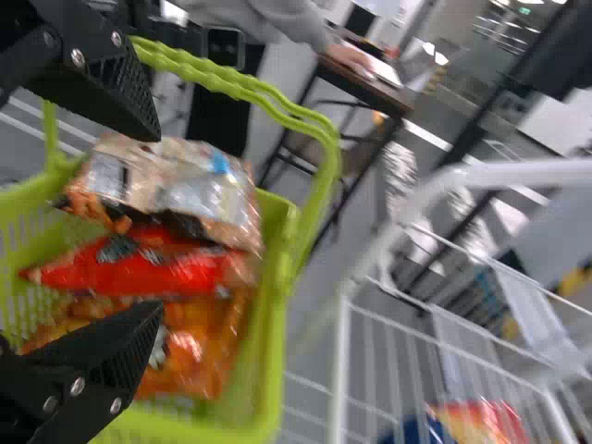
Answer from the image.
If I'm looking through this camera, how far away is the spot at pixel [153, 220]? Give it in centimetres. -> It's about 33.9 cm away.
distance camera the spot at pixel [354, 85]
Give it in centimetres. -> The spot at pixel [354, 85] sits about 115.8 cm away.
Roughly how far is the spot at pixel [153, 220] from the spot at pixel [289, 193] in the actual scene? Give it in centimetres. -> Straight line: 195.3 cm.
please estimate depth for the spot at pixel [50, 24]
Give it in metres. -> Looks like 0.101 m.
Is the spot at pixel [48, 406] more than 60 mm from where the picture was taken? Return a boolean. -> true
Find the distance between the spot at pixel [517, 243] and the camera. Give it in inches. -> 82.2 in from the camera.
